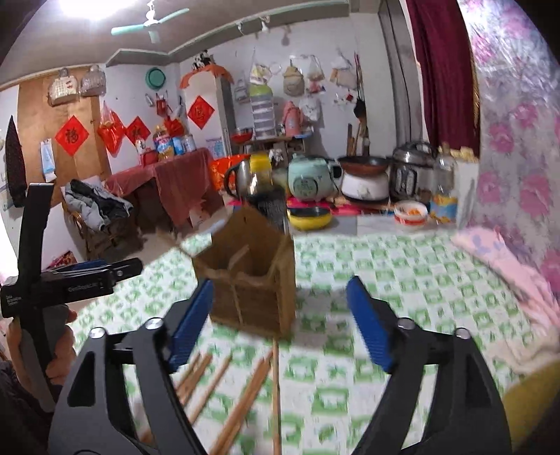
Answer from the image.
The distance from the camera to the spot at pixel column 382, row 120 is 73.5 in.
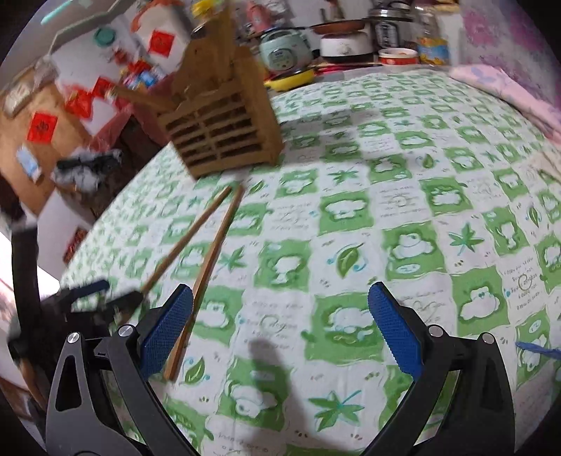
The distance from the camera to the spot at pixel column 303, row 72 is 21.6 in.
